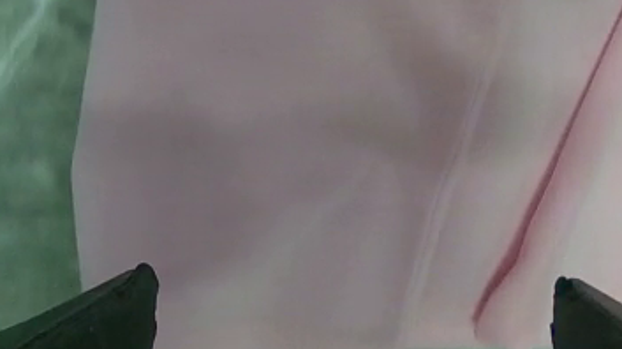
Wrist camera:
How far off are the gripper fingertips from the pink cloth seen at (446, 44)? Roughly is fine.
3 inches

